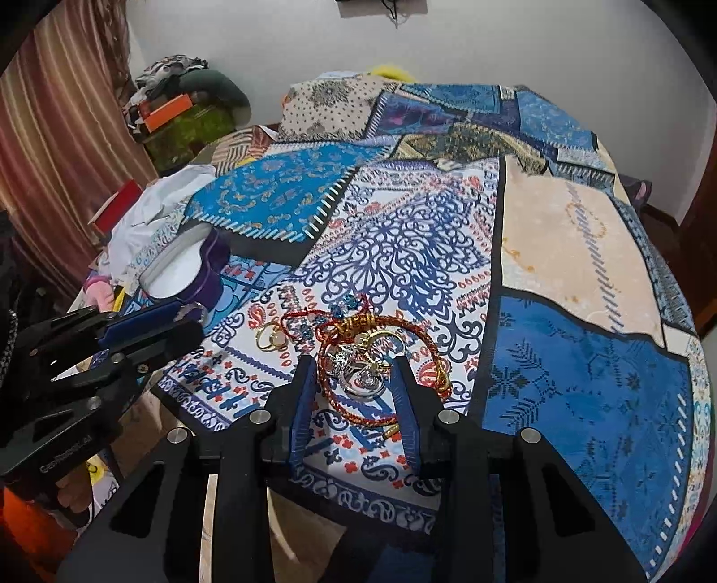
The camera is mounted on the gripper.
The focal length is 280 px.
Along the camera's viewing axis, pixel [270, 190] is 0.32 meters out.
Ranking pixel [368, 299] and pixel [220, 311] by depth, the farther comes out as pixel [220, 311].
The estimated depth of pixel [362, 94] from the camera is 0.50 meters.
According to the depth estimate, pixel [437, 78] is 0.99 meters from the camera.
